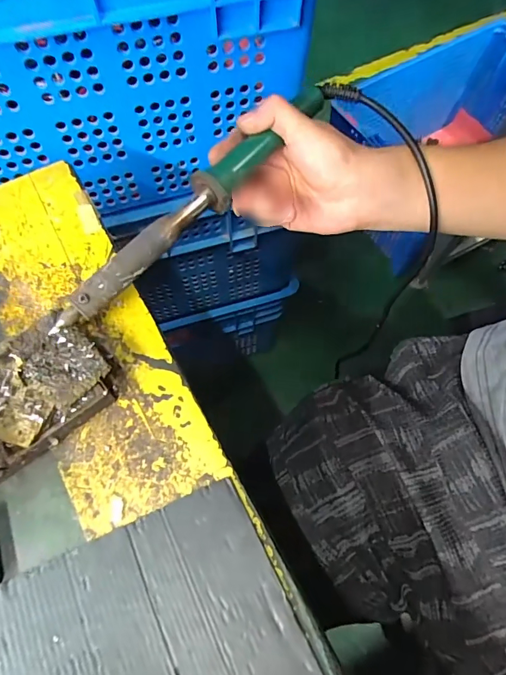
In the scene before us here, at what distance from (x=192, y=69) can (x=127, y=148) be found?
10.3cm

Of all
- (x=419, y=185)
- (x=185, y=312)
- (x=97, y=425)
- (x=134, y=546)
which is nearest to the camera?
(x=134, y=546)

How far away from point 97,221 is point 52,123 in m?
0.14

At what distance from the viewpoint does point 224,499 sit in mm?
248

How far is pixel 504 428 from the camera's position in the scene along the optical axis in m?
0.35

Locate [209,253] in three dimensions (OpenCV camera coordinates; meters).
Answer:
(-0.065, -0.124, 0.636)

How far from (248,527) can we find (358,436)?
0.532 ft

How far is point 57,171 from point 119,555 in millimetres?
300

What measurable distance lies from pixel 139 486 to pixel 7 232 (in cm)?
22.1

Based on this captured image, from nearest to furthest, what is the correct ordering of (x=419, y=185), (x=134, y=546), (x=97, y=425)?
(x=134, y=546) → (x=97, y=425) → (x=419, y=185)

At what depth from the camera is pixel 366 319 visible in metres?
1.10

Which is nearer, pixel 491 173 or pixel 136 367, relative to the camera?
pixel 136 367

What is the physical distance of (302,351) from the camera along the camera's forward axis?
1.11 meters

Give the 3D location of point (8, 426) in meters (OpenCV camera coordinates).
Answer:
(-0.143, 0.052, 0.251)

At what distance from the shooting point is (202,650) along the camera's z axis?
0.22m

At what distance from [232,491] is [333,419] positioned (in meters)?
0.17

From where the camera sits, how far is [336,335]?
1.11m

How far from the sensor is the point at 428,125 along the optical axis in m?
1.30

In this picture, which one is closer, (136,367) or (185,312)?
(136,367)

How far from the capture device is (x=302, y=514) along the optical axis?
34.6cm

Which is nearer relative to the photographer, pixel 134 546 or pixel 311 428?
pixel 134 546

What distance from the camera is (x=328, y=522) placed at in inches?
13.40

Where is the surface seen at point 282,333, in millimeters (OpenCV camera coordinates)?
(73, -10, 1074)
